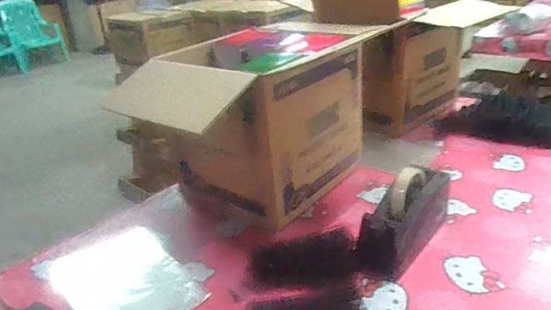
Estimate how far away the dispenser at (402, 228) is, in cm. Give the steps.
Edges: (444, 171), (364, 268)
Actual span ≈ 20.3 cm
Span in the image = √((444 - 364)² + (268 - 171)²) = 126 px
Focal length ≈ 440 px
Depth = focal length · actual span / span in the image = 440 · 20.3 / 126 = 70.9 cm
